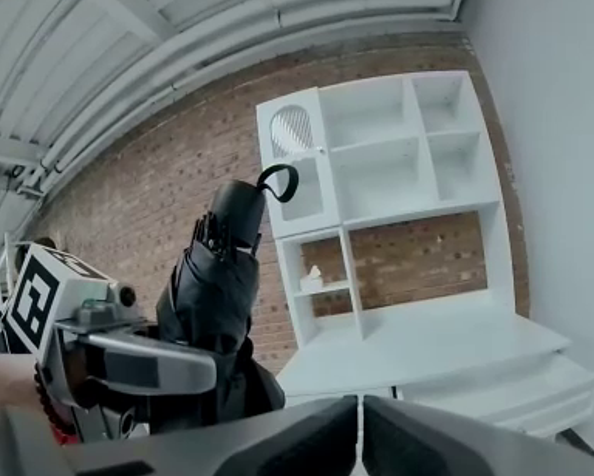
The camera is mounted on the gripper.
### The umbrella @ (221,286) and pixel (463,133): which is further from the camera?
pixel (463,133)

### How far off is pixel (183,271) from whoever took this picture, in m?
0.173 meters

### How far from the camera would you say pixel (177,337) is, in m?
0.158 meters

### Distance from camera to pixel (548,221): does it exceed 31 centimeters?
yes

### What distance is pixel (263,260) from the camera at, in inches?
54.9 inches

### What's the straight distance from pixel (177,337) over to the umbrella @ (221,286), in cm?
5.0 centimeters

